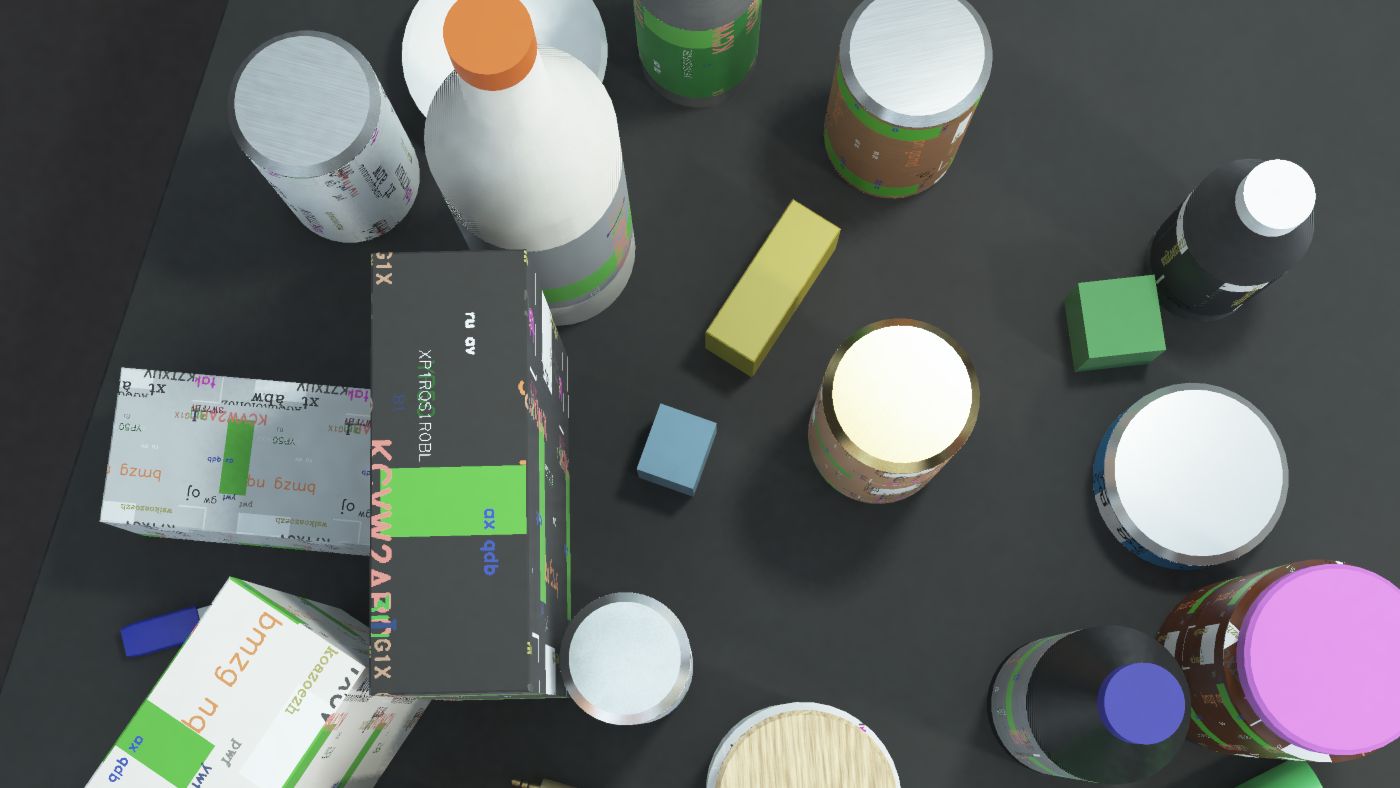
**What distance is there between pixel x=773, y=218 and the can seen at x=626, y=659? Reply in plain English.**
~26.4 cm

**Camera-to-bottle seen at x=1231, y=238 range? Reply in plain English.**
I'd estimate 82.2 cm.

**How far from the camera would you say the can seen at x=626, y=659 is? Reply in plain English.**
76.6 cm from the camera.

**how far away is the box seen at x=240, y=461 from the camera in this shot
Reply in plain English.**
The box seen at x=240, y=461 sits about 84.5 cm away.

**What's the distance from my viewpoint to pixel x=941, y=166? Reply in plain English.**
Approximately 90.2 cm.

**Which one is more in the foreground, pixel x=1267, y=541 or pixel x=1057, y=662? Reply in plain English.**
It looks like pixel x=1057, y=662 is nearer.

